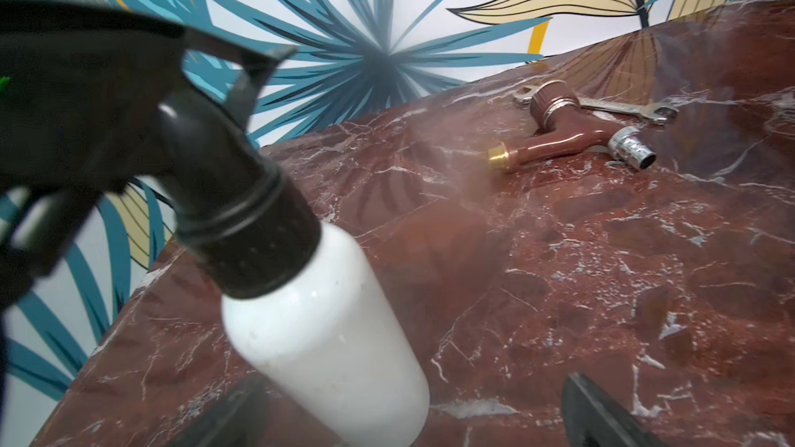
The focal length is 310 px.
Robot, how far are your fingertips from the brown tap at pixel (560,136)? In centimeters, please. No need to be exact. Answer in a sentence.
Measured at the fingertips, my distance to the brown tap at pixel (560,136) is 23 cm.
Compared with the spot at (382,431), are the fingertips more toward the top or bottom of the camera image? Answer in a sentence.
The fingertips are closer to the top edge than the spot at (382,431).
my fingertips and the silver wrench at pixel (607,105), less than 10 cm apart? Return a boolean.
false
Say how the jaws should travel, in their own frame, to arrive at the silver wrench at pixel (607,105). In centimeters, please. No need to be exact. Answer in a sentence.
Go 19 cm to the right, 4 cm up and 24 cm forward.
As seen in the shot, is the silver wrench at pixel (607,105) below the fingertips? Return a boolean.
False.
